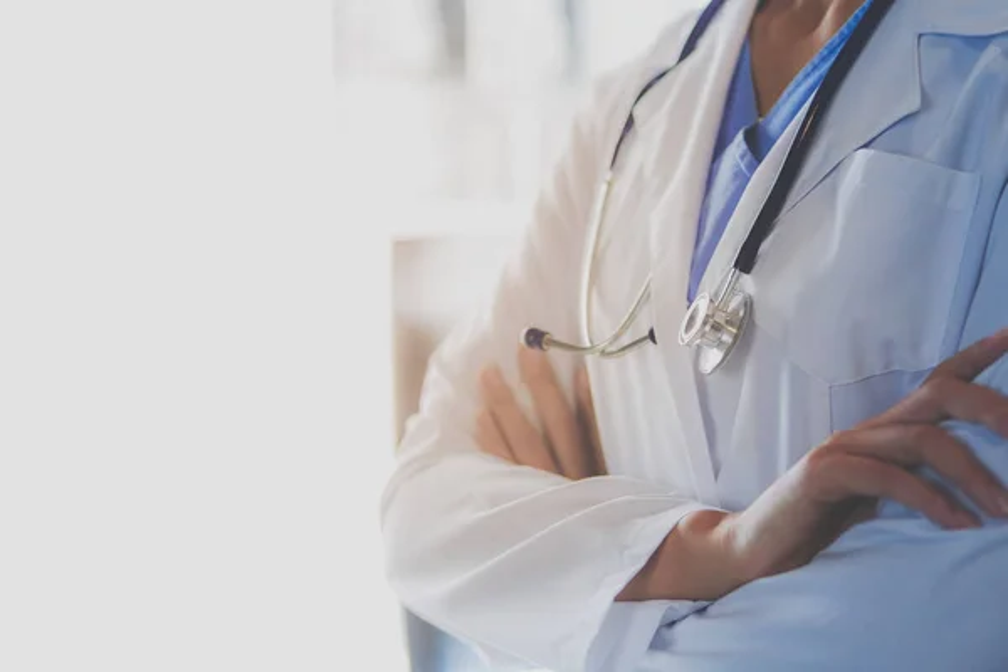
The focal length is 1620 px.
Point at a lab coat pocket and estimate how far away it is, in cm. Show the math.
Position in the image: (867, 267)
Endpoints: (800, 365), (938, 165)
Size in pixels = √((938 - 800)² + (365 - 165)²) = 243 px
True size ≈ 12.7 cm
Depth = focal length · true size / size in pixels = 1620 · 12.7 / 243 = 84.7 cm
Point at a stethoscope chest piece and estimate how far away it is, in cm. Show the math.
Position in the image: (714, 328)
Endpoints: (698, 367), (738, 291)
Size in pixels = √((738 - 698)² + (367 - 291)²) = 86 px
True size ≈ 4.7 cm
Depth = focal length · true size / size in pixels = 1620 · 4.7 / 86 = 88.5 cm
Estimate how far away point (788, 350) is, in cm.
86.8
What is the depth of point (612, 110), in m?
1.10
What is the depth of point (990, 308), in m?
0.82
